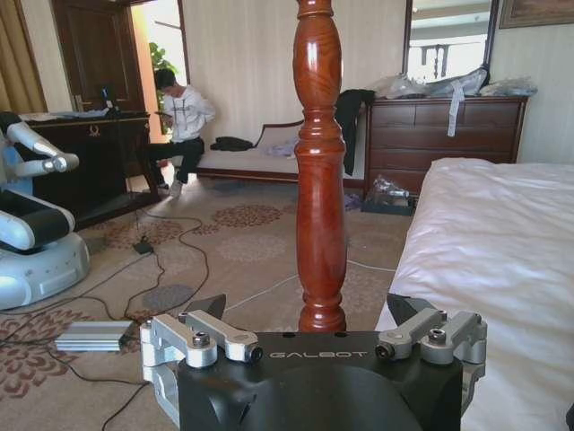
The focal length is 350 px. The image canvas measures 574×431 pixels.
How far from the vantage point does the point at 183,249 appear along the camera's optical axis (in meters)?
2.30

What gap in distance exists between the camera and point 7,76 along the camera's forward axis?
4.02 m

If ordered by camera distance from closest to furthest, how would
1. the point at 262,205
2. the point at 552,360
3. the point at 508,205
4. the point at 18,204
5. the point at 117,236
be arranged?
the point at 552,360 < the point at 508,205 < the point at 18,204 < the point at 117,236 < the point at 262,205

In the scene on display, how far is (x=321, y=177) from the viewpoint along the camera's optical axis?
23.94 inches

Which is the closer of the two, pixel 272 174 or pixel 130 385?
pixel 130 385

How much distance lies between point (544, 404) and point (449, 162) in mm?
1279

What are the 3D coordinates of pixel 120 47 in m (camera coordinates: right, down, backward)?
(-2.005, -2.059, -4.173)

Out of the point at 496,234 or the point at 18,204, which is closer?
the point at 496,234

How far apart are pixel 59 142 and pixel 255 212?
1.52 m

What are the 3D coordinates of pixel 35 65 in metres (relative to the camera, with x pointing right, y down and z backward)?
(-2.909, -1.767, -4.017)

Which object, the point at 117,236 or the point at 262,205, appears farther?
the point at 262,205

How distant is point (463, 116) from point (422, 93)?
370 millimetres

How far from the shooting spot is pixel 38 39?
3.78m

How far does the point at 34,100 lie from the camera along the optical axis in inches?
165.14

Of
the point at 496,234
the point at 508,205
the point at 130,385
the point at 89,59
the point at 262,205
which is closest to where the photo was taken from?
the point at 496,234

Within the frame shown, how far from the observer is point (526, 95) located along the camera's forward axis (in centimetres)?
254.6

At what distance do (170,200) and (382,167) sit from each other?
200.7 cm

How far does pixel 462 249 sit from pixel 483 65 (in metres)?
2.96

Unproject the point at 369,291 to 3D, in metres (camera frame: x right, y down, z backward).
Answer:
(0.403, 0.354, -1.756)

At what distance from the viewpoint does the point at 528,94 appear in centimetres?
254.1

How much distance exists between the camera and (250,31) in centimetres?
367.4

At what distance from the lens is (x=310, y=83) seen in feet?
1.83

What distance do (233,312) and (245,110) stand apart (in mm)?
2881
